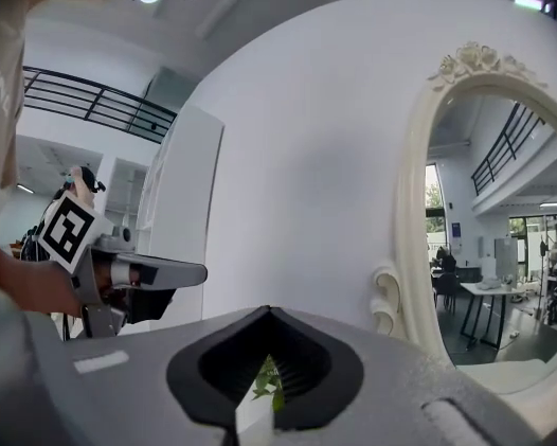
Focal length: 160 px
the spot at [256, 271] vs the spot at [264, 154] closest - the spot at [256, 271]
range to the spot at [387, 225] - 27.4 centimetres
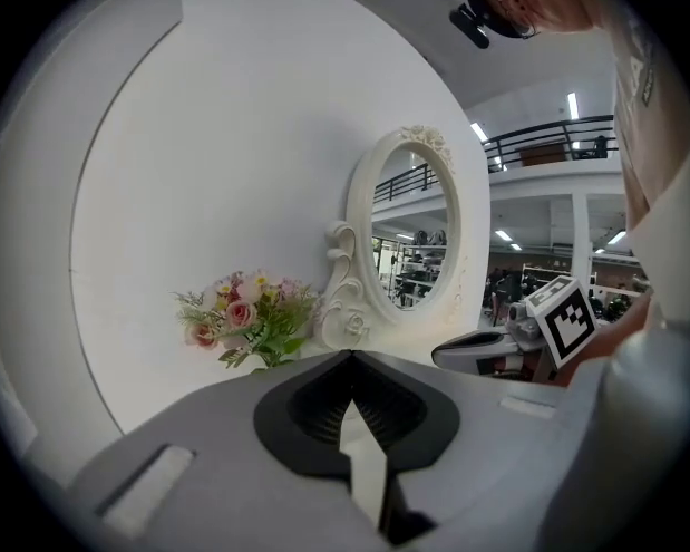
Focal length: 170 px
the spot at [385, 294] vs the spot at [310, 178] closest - the spot at [310, 178]
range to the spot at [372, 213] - 41.8 centimetres
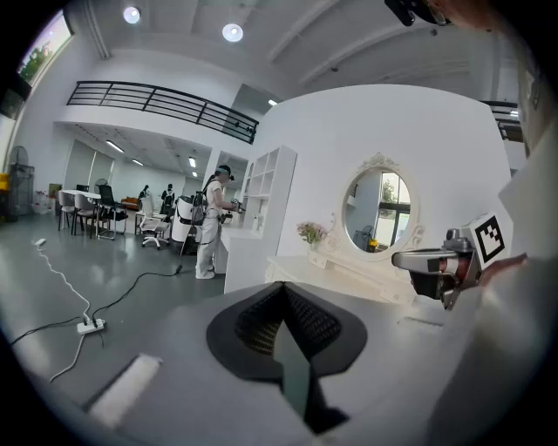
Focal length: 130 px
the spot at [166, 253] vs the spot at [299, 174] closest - the spot at [299, 174]
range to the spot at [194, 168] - 379.0 centimetres
